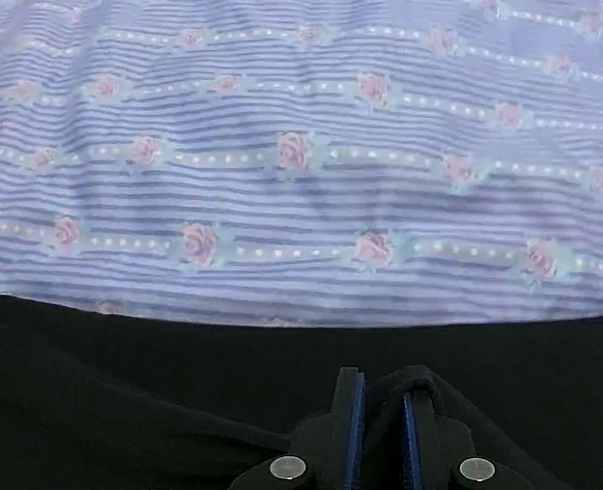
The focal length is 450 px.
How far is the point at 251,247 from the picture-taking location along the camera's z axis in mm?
218

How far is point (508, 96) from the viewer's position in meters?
0.244

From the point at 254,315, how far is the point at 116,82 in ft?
0.612

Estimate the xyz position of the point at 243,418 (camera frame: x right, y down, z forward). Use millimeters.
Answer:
(-26, 72, 178)

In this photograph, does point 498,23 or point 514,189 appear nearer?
point 514,189

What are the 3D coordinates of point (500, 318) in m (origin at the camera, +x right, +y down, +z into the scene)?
(0.092, 0.034, 0.195)

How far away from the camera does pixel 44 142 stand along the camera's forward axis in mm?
260

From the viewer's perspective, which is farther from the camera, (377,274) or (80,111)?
(80,111)

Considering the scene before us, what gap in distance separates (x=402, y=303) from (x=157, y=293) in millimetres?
117

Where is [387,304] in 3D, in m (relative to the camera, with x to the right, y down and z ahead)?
(0.039, 0.027, 0.201)

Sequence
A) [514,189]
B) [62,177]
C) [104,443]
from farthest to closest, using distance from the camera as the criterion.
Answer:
[62,177] → [514,189] → [104,443]

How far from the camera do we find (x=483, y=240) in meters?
0.209

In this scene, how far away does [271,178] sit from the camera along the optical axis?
0.758 ft

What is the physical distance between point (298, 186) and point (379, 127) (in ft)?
0.184

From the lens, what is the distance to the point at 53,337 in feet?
0.664

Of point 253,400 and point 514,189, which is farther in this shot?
point 514,189

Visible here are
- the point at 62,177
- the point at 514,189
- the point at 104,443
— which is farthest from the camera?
the point at 62,177

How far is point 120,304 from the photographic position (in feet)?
0.696

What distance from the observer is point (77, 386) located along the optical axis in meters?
0.187

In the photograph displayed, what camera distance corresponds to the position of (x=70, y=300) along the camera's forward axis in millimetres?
216

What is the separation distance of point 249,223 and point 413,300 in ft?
0.287

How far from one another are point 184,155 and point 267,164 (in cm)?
4.9

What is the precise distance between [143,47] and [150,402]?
0.762ft
